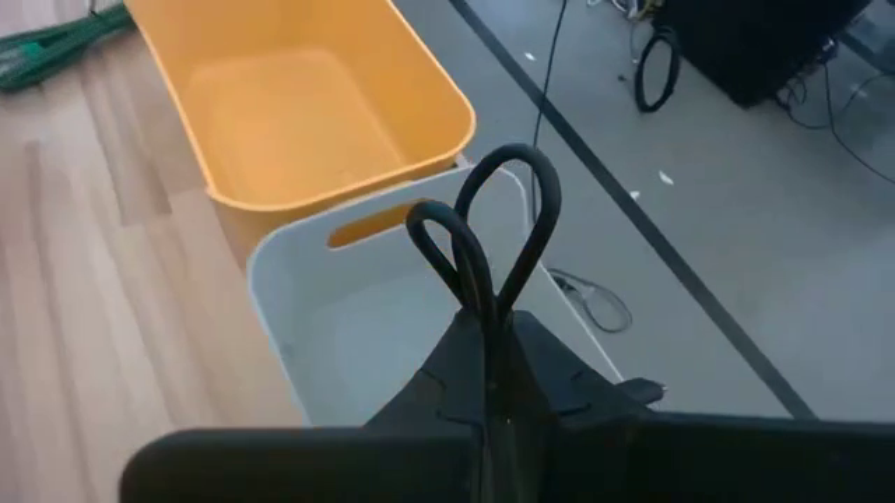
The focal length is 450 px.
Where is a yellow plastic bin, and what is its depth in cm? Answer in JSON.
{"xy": [327, 116], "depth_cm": 33.0}
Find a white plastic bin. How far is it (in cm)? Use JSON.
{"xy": [355, 302], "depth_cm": 26.1}
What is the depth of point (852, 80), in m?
2.114
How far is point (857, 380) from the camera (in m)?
1.370
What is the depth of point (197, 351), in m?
0.235
